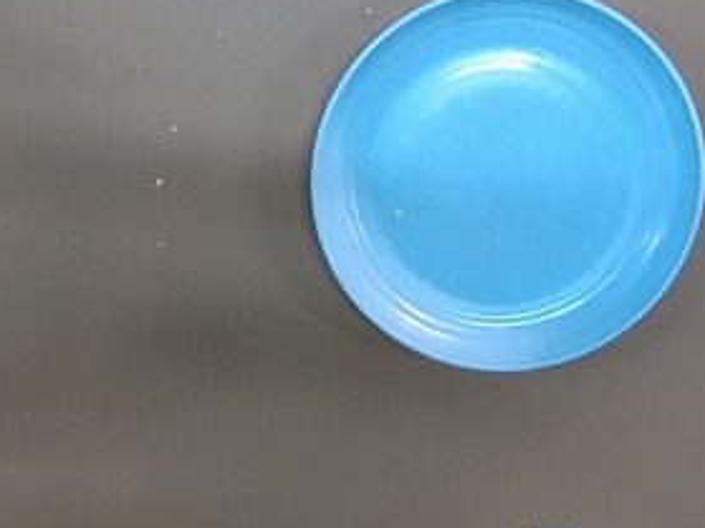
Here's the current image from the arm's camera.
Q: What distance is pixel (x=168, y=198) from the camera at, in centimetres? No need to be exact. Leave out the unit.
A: 52
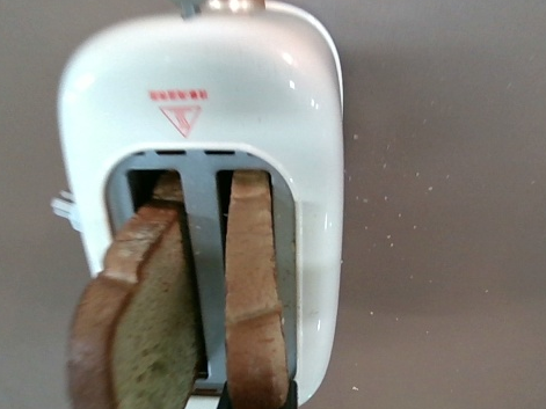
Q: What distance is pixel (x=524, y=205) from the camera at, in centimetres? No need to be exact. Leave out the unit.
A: 36
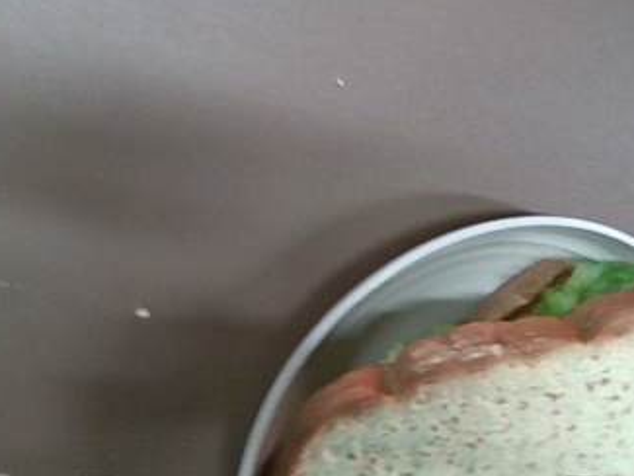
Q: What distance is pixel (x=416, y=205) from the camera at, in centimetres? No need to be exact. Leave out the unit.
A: 27
